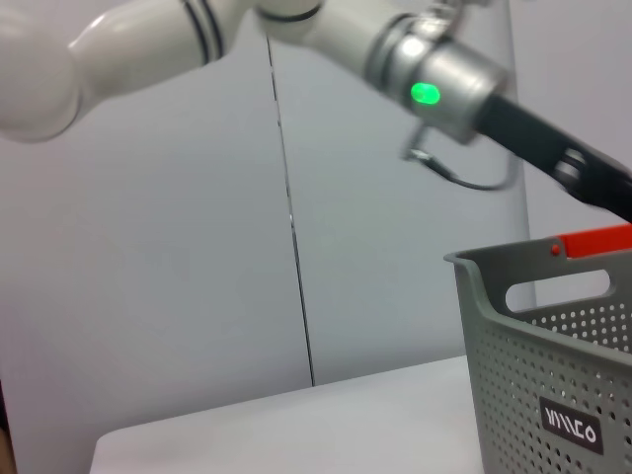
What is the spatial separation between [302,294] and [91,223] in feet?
1.001

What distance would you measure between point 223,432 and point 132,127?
0.412 meters

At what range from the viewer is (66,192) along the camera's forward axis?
793 mm

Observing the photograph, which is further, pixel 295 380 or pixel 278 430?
pixel 295 380

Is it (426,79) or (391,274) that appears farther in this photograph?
(391,274)

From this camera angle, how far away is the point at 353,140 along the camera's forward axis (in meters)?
0.867

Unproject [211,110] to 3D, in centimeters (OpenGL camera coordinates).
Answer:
(-15.2, 17.7, -82.4)

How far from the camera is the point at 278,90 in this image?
84.0 cm

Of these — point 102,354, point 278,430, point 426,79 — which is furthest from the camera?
point 102,354

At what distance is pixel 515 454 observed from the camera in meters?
0.448

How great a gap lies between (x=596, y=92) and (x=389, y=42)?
0.391m

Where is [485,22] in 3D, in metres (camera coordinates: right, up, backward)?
(0.237, 0.316, -0.880)

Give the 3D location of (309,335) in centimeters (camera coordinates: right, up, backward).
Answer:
(-1.9, -14.2, -87.9)

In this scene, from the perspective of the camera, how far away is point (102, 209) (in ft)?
2.636

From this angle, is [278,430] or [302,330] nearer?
[278,430]

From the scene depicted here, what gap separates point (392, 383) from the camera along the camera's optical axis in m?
0.782

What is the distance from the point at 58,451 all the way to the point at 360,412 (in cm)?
41.9

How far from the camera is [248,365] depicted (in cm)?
86.1

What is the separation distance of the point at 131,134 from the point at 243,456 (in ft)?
1.454

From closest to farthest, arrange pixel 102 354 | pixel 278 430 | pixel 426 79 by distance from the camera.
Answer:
pixel 426 79, pixel 278 430, pixel 102 354

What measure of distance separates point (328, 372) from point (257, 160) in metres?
0.328

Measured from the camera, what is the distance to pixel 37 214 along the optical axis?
0.785 meters

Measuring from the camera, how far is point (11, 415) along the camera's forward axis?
2.594 ft
